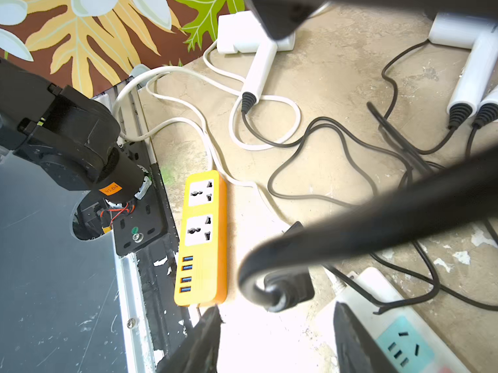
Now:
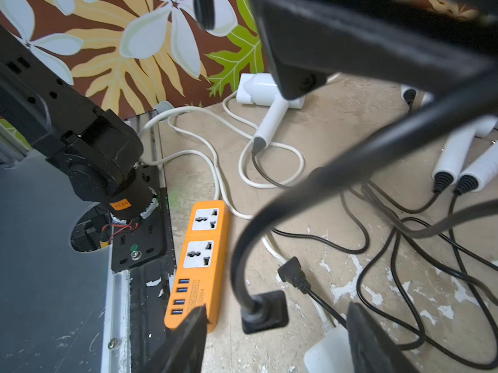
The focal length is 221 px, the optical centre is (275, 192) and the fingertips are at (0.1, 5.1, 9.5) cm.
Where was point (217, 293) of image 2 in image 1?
[223, 266]
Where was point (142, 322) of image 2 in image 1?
[156, 300]
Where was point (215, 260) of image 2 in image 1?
[216, 234]
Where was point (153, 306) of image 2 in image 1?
[163, 285]
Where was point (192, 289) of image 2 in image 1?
[197, 266]
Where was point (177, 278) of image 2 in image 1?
[181, 256]
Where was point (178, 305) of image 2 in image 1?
[186, 283]
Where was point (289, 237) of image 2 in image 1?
[291, 199]
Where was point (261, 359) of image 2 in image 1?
[274, 321]
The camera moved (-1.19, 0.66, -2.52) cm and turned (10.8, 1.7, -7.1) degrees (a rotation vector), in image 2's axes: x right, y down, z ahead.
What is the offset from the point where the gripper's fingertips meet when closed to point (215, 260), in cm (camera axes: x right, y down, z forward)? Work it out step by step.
Same point in image 1: (216, 234)
Lens distortion: small
Without the rotation = (216, 234) rotated by (-10.8, -1.7, 7.1) degrees = (198, 271)
Disparity in x = 198 - 215 = -17 px
Pixels from centre = 198 - 275 = -77 px
Depth = (focal length * move right - pixels from centre * move ahead) / disparity = (221 * (-1.19) - (-77) * (-2.52)) / (-17) = (-262.99 - 194.04) / (-17) = -457.03 / (-17) = 26.9 cm
Right of the camera ≈ -7.3 cm
Down from the camera ≈ 7.7 cm
From the fingertips = (right, down, depth) - fingertips = (-7.3, 7.7, 26.9) - (0.1, 5.1, 9.5) = (-7.4, 2.6, 17.4) cm
Between the fingers? no
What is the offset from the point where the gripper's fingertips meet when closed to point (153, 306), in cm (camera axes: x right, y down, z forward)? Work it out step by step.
Same point in image 1: (163, 285)
Lens distortion: small, but non-square pixels can throw off triangulation
Depth by eye ≈ 27.7 cm
Right of the camera ≈ -15.3 cm
Down from the camera ≈ 13.4 cm
From the fingertips = (right, down, depth) - fingertips = (-15.3, 13.4, 27.7) - (0.1, 5.1, 9.5) = (-15.4, 8.3, 18.2) cm
Between the fingers? no
